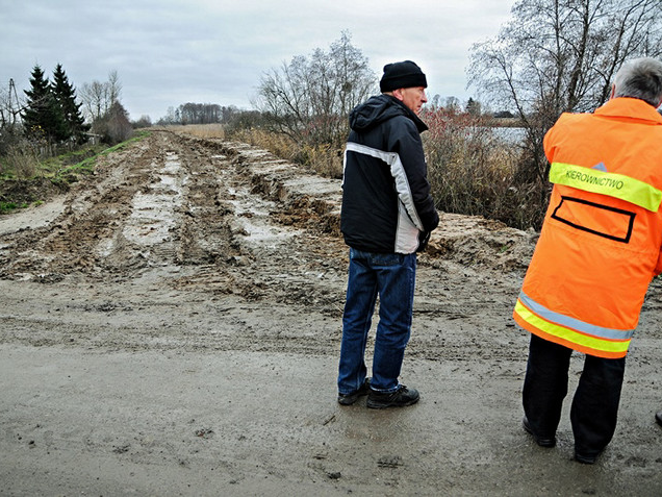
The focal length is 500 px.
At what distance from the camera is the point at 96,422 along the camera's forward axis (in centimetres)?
320

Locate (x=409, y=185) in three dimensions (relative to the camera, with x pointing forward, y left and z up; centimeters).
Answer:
(295, -46, 37)

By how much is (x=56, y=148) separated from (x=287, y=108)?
97.0ft

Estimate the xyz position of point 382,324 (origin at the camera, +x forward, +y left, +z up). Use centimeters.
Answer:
(325, -33, -49)

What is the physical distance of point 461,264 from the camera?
6.75 meters

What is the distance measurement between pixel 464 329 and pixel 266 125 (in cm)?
2257

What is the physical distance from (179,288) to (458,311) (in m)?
3.33

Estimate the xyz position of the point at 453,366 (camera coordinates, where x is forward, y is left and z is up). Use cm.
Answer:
(396, -96, -92)

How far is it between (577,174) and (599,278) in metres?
0.54

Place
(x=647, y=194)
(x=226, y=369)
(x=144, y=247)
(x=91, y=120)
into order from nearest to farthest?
1. (x=647, y=194)
2. (x=226, y=369)
3. (x=144, y=247)
4. (x=91, y=120)

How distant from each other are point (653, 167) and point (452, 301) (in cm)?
315

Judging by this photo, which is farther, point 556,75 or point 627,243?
point 556,75

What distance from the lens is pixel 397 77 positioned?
3029 mm

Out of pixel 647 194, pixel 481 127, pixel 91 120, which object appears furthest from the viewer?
pixel 91 120

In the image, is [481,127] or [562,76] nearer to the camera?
[562,76]

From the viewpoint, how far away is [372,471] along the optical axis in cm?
274

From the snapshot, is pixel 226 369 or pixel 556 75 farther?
pixel 556 75

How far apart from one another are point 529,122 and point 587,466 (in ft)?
24.9

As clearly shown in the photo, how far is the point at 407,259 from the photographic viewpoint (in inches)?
124

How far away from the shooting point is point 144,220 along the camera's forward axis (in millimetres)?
10189

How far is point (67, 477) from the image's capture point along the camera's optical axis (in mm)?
2672

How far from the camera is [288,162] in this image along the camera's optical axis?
59.2 ft

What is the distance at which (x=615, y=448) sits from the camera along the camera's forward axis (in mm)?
2925
